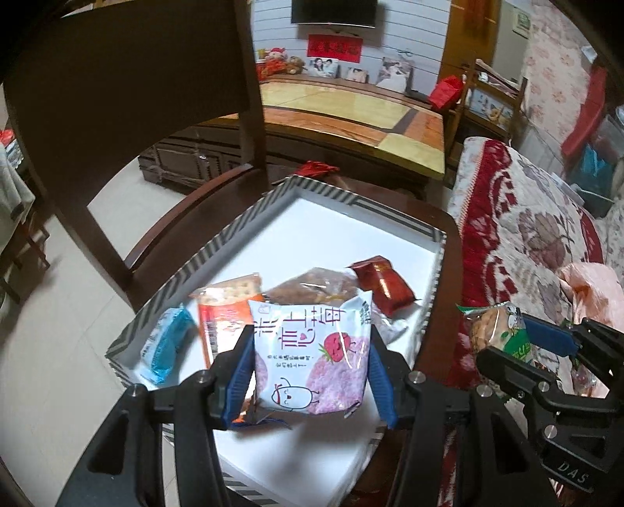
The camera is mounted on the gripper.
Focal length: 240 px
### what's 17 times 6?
17 times 6 is 102.

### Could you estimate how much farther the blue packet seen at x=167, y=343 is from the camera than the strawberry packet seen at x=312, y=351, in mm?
Around 68 millimeters, I think.

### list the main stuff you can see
snack packets, open box, grippers, wooden chair, table, patterned fabric, TV, cushions

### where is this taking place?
It looks like a room in a home, with an open box sitting on a dark wooden chair.

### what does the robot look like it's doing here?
It's handling packaged snacks with two grippers, with one packet held over an open box.

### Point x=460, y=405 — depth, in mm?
63 millimeters or so.

